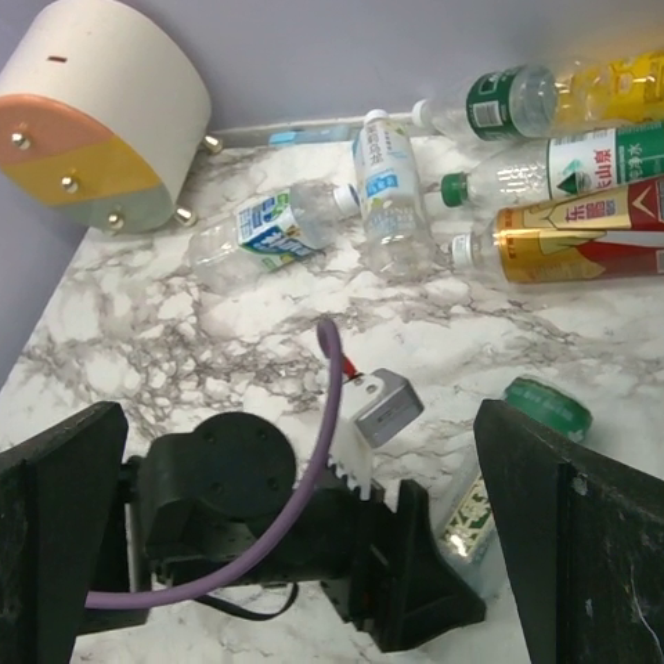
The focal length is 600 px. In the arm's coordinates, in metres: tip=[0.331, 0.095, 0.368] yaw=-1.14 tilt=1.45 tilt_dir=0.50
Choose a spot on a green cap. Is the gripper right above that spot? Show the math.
Green cap: at (541, 400)
Where the gripper would land: (546, 600)
Gap right in the picture ≈ 0.031 m
Gap up in the picture ≈ 0.118 m
Picture right, in the arm's axes = (cos(yaw), sin(yaw)) = (cos(-1.14), sin(-1.14)) = (0.418, -0.909)
Picture up, in the arm's axes = (-sin(yaw), cos(yaw)) = (0.909, 0.418)
Move = gap right × picture right + gap up × picture up = 0.031 × (0.418, -0.909) + 0.118 × (0.909, 0.418) = (0.120, 0.021) m
Goal = tip + move = (0.331, 0.095) + (0.120, 0.021) = (0.451, 0.116) m
Distance to move = √(0.120² + 0.021²) = 0.122 m
Lined up (within 0.02 m)? 0.122 ≥ 0.02, so no
